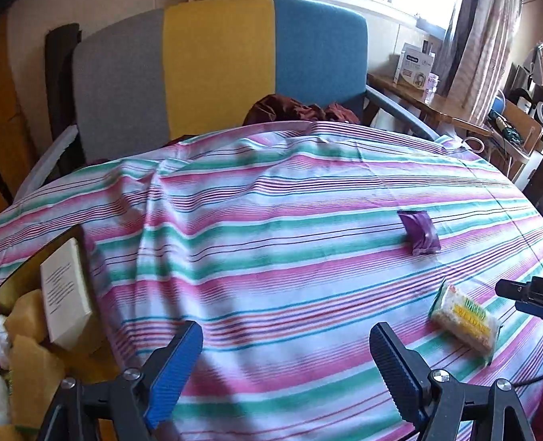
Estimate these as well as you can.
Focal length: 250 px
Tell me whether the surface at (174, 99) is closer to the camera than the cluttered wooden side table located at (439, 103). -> yes
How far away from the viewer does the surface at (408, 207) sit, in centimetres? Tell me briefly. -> The surface at (408, 207) sits 32.9 cm from the camera.
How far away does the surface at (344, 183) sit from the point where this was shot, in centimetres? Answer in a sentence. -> The distance between the lens and the surface at (344, 183) is 35.0 cm.
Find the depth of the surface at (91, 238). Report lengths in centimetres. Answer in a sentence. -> Looking through the camera, the surface at (91, 238) is about 26.1 cm away.
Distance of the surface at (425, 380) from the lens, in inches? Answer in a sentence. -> In this image, the depth of the surface at (425, 380) is roughly 2.2 in.
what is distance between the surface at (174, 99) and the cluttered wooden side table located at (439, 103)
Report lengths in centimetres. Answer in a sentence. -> Taking depth into account, the surface at (174, 99) and the cluttered wooden side table located at (439, 103) are 114.2 cm apart.
